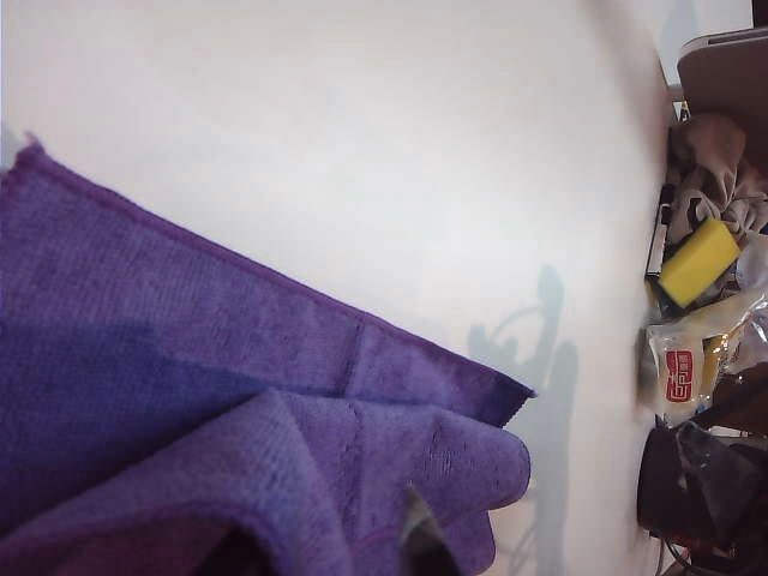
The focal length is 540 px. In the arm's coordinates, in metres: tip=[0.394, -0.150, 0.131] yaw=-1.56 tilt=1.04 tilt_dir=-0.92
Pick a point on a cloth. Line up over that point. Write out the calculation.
Cloth: pixel (180, 335)
Spot straight below the gripper: (95, 432)
Gap right in the image: about 0.023 m
Gap up in the image: about 0.026 m
Image right, in the arm's axes = (cos(yaw), sin(yaw)) = (cos(-1.56), sin(-1.56)) = (0.011, -1.000)
Image up, in the arm's axes = (-sin(yaw), cos(yaw)) = (1.000, 0.011)
Move = gap right * image right + gap up * image up = 0.023 * (0.011, -1.000) + 0.026 * (1.000, 0.011) = (0.026, -0.023) m
New position = tip + move = (0.394, -0.150) + (0.026, -0.023) = (0.420, -0.173) m
Length of the move = sqrt(0.026^2 + (-0.023)^2) = 0.035 m
Lined up before moving (within 0.02 m)? 0.035 >= 0.02, so no
